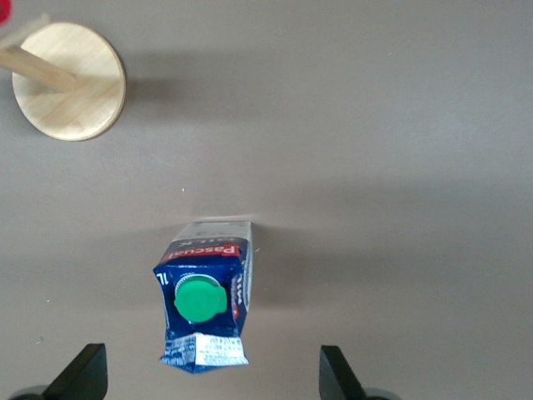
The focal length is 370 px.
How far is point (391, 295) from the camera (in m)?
0.451
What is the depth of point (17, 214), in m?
0.443
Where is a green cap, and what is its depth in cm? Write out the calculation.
Location: (200, 298)
Opposite edges: (175, 298), (226, 298)
Apparent size = 226 − 175 = 51 px
Physical size ≈ 3.5 cm
Distance = focal length × physical size ÷ apparent size = 370 × 3.5 ÷ 51 = 25.4 cm
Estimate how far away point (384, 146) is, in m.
0.418
